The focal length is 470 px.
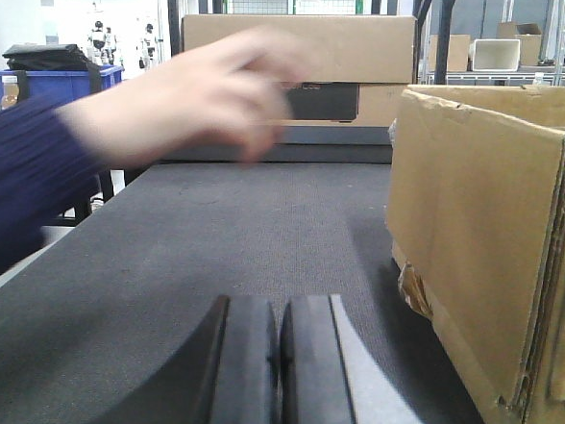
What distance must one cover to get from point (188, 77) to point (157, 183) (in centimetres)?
54.2

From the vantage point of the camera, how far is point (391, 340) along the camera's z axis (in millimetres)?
403

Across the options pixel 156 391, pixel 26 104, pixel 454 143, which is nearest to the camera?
pixel 156 391

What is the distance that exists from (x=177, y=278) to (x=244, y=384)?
1.460ft

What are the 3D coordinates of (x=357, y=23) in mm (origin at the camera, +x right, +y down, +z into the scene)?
(146, -365, 912)

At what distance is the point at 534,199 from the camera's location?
0.793ft

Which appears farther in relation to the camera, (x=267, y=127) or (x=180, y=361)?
(x=267, y=127)

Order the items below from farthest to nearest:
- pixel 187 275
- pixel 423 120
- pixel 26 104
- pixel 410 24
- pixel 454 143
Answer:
1. pixel 410 24
2. pixel 187 275
3. pixel 423 120
4. pixel 454 143
5. pixel 26 104

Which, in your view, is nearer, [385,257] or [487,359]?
[487,359]

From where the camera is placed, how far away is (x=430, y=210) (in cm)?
39.4

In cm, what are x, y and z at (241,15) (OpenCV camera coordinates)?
(-7.8, -37.6, 89.7)

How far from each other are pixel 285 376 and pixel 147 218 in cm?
63.3

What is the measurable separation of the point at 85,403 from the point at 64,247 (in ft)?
0.976

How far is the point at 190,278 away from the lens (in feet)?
1.653

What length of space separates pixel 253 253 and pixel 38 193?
1.009 feet

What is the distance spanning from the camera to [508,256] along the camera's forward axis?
26.8 cm

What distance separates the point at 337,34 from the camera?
91.5 cm

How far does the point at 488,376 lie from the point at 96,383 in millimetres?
266

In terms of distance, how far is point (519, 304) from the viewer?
0.258 meters

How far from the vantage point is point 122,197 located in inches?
30.32

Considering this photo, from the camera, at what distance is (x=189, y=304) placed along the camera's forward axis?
45.3 cm

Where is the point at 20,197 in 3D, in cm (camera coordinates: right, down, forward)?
(-15.4, -0.9, 27.9)

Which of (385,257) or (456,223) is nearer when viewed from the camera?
(456,223)
